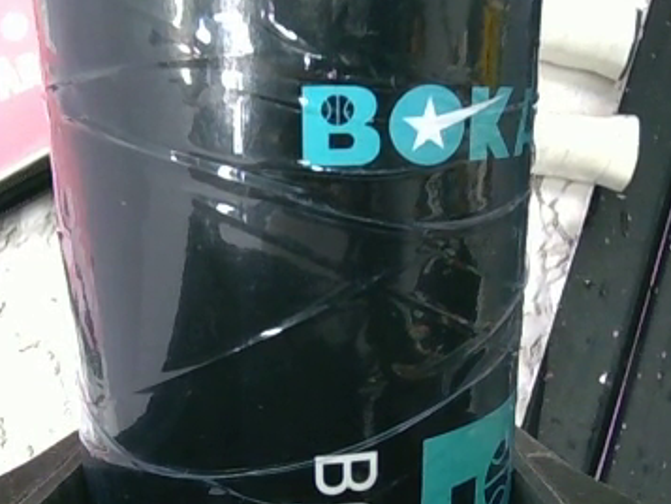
Give an estimate of the distance between the spot at (160, 115) and the spot at (502, 354). In cm, please. No need to be exact. Just the number.
=> 5
In the actual world, the spot at (132, 448) is how far from the spot at (312, 234) (cm)? No need to be exact. Just the number.
=> 4
Where along the depth axis is the spot at (280, 457), counting from the camera (cm)? No need to be exact. Just the number.
=> 8
What's the depth to the spot at (170, 286) (cm)? No need to be exact. Just the number.
=> 8
What's the z-distance of the spot at (153, 140) from the camera (cm)? No need to be exact. Just the number.
=> 8
Work out how far the spot at (280, 457) is from the spot at (170, 286). In cm, please. No need to be exact. Just the number.
=> 2
the depth at the spot at (132, 448) (cm)? No need to be exact. Just the number.
=> 9
